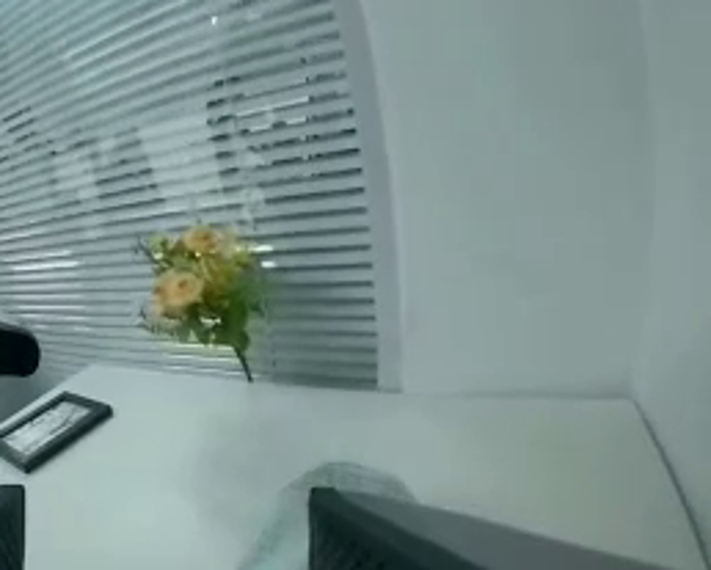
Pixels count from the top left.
Find the distance between the spot at pixel (287,329) and the camera. Report lengths in centimeters. Digits only.
59.1

Which is nearer in depth, the spot at pixel (246,552) or the spot at pixel (20,45)?
spot at pixel (246,552)

depth from camera for the spot at pixel (296,329)
Report lengths in centimeters. Digits only.
58.9

how far between the spot at pixel (296,329) and the spot at pixel (64,229)
Report lengths in centimeters. Digits only.
44.2

